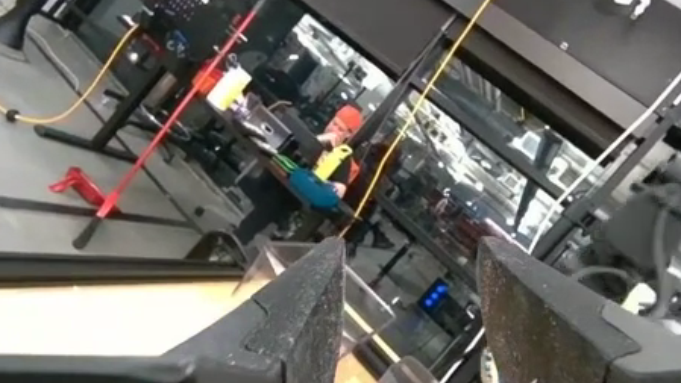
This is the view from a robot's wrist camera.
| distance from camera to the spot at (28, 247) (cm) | 178 |
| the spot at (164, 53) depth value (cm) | 227 |
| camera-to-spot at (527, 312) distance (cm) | 8 |
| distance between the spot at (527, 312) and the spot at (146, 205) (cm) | 280 |
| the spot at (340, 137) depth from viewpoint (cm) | 289 |
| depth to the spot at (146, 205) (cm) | 267 |
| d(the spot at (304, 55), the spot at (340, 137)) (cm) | 98 |
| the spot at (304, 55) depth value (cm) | 355 |
